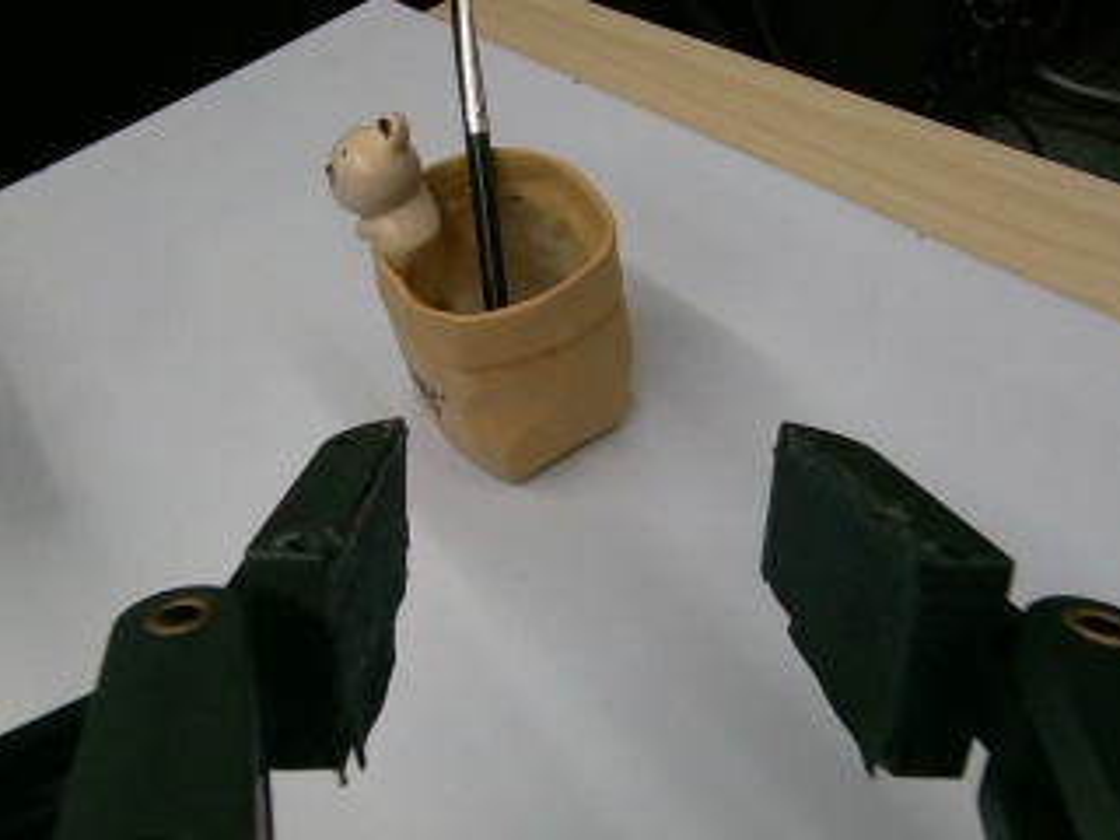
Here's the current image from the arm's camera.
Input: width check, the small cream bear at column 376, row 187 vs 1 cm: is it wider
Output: Yes.
